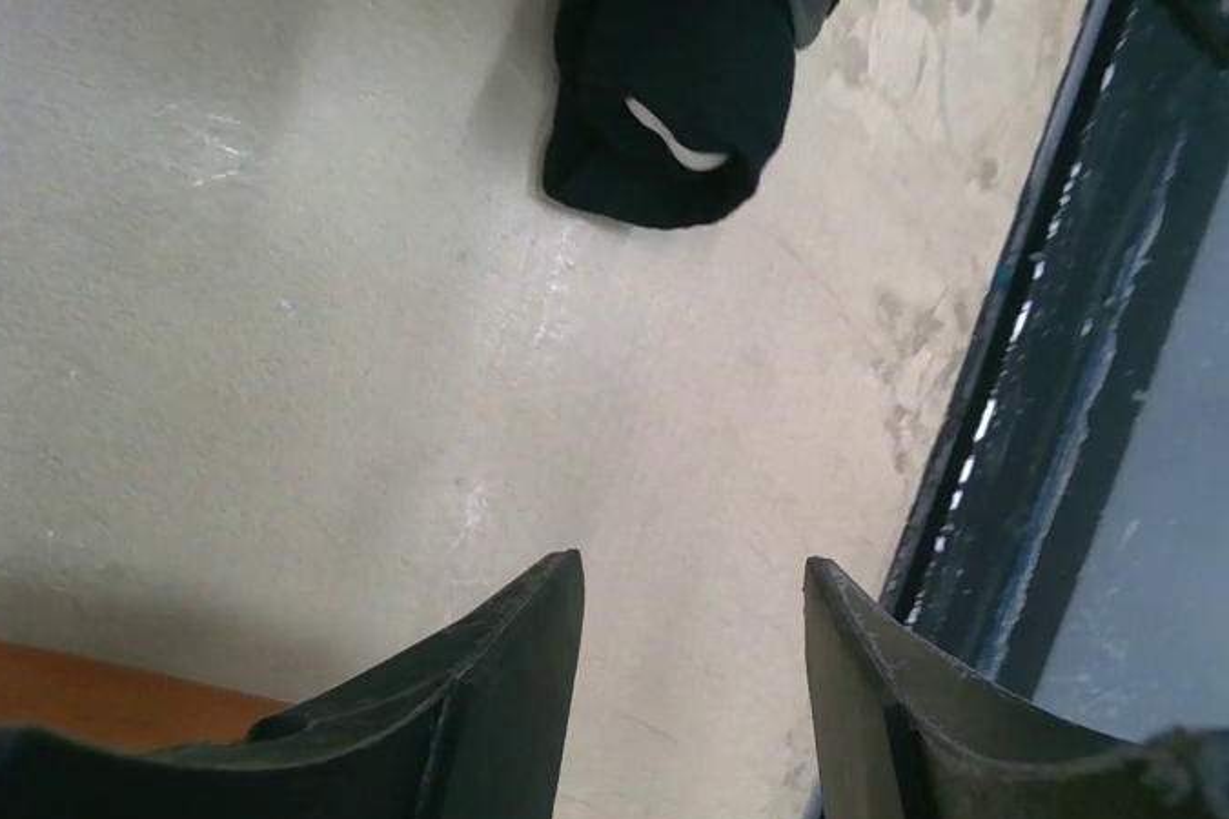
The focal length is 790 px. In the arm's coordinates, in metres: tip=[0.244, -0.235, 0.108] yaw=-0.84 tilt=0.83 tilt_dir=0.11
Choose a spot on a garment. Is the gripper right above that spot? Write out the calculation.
Garment: pixel (685, 55)
Going straight down, the gripper lands at: (524, 466)
Gap right in the picture ≈ 0.027 m
Gap up in the picture ≈ 0.107 m
Picture right, in the arm's axes = (cos(yaw), sin(yaw)) = (cos(-0.84), sin(-0.84)) = (0.667, -0.745)
Picture up, in the arm's axes = (-sin(yaw), cos(yaw)) = (0.745, 0.667)
Move = gap right × picture right + gap up × picture up = 0.027 × (0.667, -0.745) + 0.107 × (0.745, 0.667) = (0.098, 0.051) m
New position = tip + move = (0.244, -0.235) + (0.098, 0.051) = (0.342, -0.184) m
Distance to move = √(0.098² + 0.051²) = 0.110 m
Lined up (within 0.02 m)? 0.110 ≥ 0.02, so no
